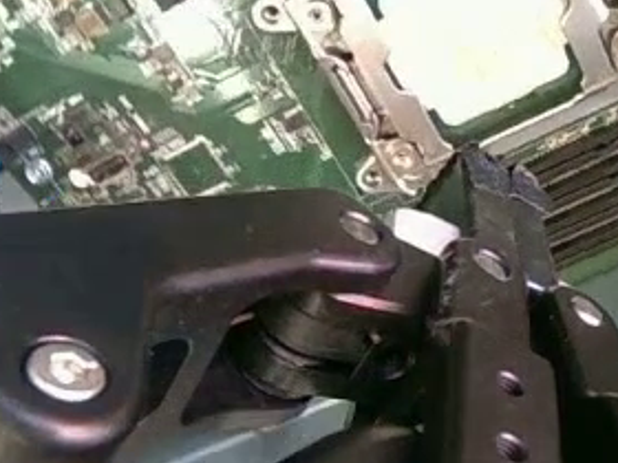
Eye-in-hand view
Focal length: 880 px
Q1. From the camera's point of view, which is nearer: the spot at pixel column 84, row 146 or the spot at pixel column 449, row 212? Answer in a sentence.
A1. The nearer one is the spot at pixel column 449, row 212.

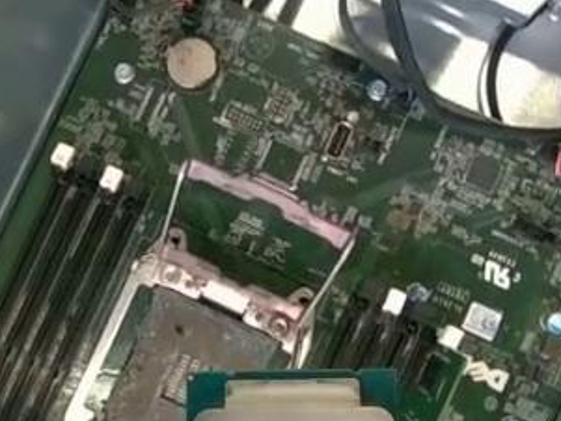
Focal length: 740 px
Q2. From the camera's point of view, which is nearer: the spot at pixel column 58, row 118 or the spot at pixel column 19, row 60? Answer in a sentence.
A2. The nearer one is the spot at pixel column 19, row 60.

